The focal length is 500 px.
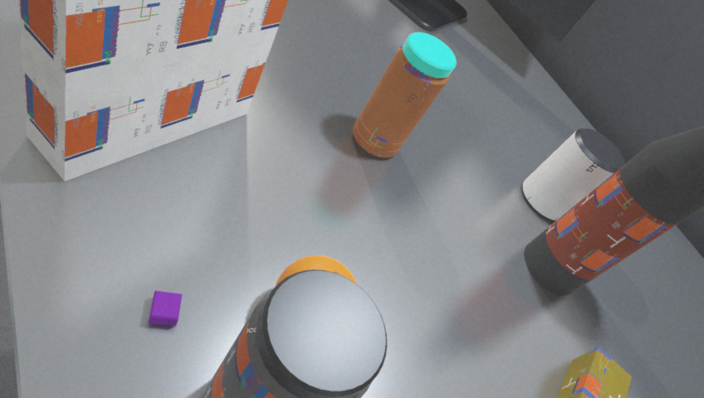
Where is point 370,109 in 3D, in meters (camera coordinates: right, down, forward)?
(0.021, -0.101, 0.565)

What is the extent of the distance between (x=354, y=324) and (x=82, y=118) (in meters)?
0.264

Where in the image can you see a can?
[571, 173]

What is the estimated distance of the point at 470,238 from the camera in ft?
1.906

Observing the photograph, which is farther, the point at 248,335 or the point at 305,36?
the point at 305,36

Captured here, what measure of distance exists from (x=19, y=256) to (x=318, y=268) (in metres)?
0.217

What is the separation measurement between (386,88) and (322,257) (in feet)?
0.734

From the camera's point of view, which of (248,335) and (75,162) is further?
(75,162)

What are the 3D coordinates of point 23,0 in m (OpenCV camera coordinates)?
(-0.215, -0.130, 0.326)

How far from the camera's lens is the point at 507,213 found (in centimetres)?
64.1

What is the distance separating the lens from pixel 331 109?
622 millimetres

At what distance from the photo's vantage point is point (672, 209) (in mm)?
466

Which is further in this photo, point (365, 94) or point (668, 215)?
point (365, 94)

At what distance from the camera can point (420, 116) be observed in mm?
557

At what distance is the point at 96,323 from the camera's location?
14.04 inches

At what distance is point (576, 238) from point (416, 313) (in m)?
0.199

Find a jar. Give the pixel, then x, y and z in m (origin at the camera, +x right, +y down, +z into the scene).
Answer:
[403, 94], at (0.055, -0.110, 0.527)

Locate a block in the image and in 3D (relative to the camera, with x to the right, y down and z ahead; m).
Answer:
[165, 308], at (-0.139, 0.081, 0.371)

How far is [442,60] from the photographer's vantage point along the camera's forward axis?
1.676 ft

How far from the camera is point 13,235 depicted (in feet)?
1.215
